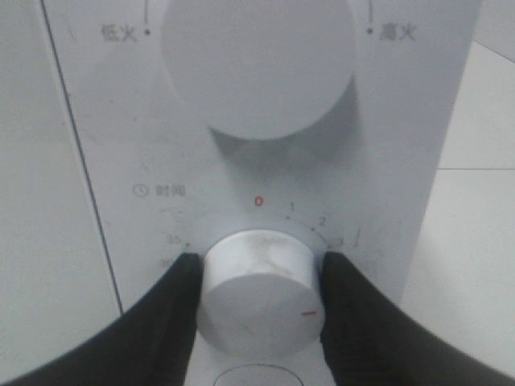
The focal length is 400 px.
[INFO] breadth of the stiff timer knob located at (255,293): 3.2 cm
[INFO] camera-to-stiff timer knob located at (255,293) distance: 10.6 cm
